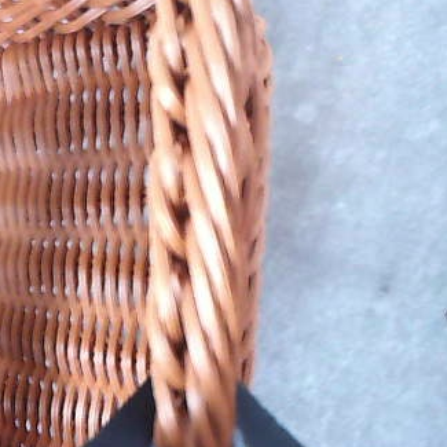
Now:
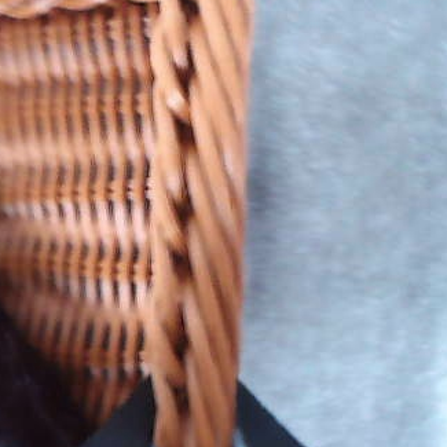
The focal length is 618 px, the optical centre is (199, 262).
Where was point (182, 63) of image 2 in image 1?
moved
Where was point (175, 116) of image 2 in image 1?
moved
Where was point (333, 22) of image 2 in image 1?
out of view
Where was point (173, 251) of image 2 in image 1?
moved
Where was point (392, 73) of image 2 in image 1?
out of view
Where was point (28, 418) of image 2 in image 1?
out of view
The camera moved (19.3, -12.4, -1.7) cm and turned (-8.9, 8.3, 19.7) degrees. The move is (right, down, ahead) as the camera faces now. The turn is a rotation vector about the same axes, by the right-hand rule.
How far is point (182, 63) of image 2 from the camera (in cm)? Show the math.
Same point in image 1: it moved, so can't triangulate
Depth by eye: about 9.6 cm
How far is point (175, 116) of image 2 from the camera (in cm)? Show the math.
Same point in image 1: it moved, so can't triangulate
Depth by eye: about 9.7 cm
